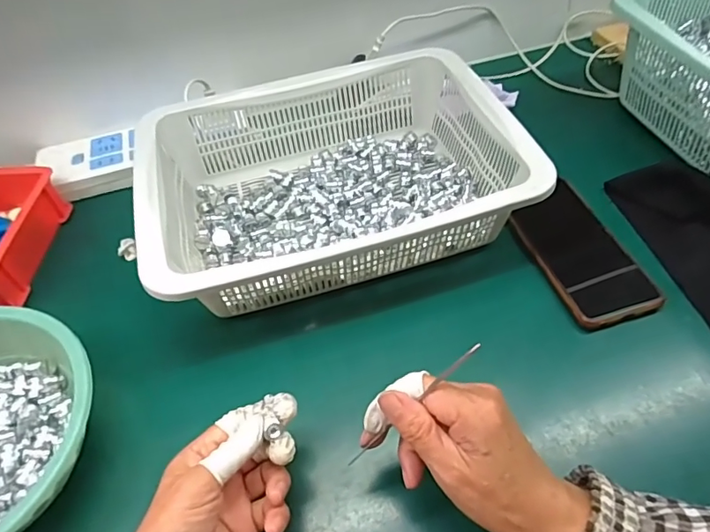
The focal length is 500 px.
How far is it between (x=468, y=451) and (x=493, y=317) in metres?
0.178

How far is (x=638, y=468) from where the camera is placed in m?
0.334

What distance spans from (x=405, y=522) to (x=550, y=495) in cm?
10.2

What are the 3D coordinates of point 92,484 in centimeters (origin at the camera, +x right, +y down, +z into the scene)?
(-20.1, 16.7, 38.0)

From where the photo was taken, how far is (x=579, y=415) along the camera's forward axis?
14.23 inches

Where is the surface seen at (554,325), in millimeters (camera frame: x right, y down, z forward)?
(164, 49, 408)

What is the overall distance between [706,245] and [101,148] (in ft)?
2.010

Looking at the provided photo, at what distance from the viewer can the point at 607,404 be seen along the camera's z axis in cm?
36.4

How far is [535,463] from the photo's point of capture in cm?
27.2

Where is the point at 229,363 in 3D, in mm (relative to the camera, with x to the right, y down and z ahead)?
(-107, 83, 426)

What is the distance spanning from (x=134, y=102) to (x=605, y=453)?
0.618 meters

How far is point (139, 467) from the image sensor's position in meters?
0.399

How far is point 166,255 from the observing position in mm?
373

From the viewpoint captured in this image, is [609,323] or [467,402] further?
[609,323]

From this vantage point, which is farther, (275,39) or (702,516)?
(275,39)

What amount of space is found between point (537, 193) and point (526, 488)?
220 mm

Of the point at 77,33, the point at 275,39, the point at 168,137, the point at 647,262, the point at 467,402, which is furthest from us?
the point at 275,39

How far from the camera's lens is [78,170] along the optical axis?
1.772 feet

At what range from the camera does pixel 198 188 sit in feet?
1.730

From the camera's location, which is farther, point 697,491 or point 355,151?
point 355,151

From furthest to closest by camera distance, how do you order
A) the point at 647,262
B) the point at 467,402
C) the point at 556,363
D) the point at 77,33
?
the point at 77,33, the point at 647,262, the point at 556,363, the point at 467,402

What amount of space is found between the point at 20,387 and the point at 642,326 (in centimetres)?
50.0

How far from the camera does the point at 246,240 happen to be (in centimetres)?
47.5
